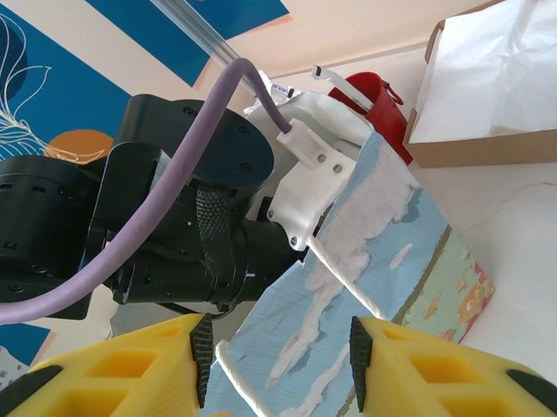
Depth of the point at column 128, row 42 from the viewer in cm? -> 74.8 cm
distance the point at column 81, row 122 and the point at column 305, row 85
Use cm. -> 48.5 cm
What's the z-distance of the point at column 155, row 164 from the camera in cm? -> 14.2 cm
